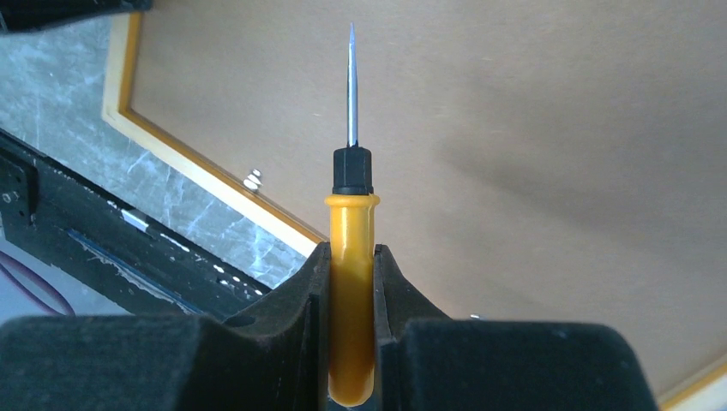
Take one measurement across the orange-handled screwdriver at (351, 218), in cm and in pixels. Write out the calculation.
Real size: about 1.5 cm
Edges: (330, 218), (374, 218)
Size in the image = 374 - 330 = 44 px
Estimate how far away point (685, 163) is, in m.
0.182
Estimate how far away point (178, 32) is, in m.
0.251
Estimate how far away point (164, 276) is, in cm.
34.6
